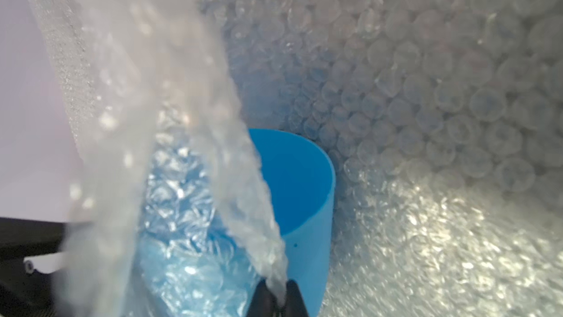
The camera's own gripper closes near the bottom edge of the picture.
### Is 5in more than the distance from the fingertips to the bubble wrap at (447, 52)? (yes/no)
yes

